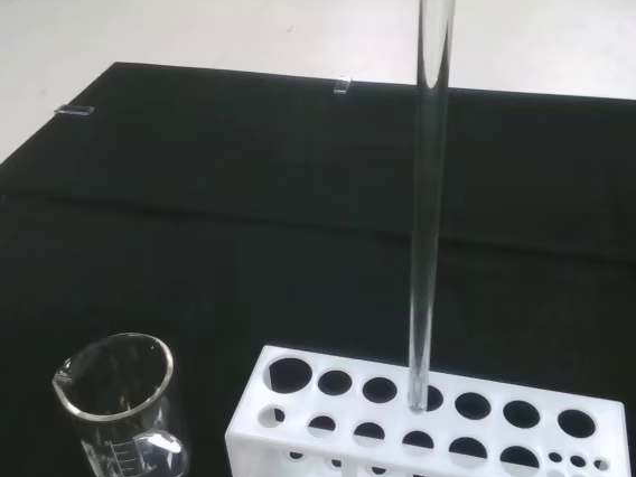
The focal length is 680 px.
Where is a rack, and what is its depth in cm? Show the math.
Position in the image: (426, 419)
Edges: (234, 413), (624, 413)
Size in pixels = 624 - 234 = 390 px
Actual size ≈ 23.5 cm
Depth = focal length · actual size / size in pixels = 680 · 23.5 / 390 = 41.0 cm
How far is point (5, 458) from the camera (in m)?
0.485
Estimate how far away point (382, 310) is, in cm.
59.8
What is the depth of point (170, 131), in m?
0.849
